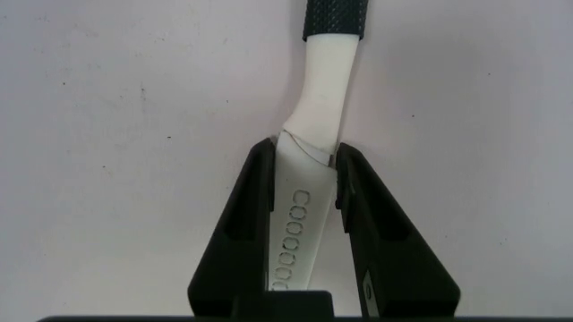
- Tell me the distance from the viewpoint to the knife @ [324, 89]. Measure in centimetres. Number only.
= 10.7
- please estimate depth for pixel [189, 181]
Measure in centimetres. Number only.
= 11.7
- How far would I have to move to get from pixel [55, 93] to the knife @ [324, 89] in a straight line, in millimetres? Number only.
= 99
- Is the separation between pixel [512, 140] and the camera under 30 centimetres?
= yes
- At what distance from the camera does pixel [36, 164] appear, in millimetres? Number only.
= 112
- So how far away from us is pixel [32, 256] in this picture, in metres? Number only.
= 0.122
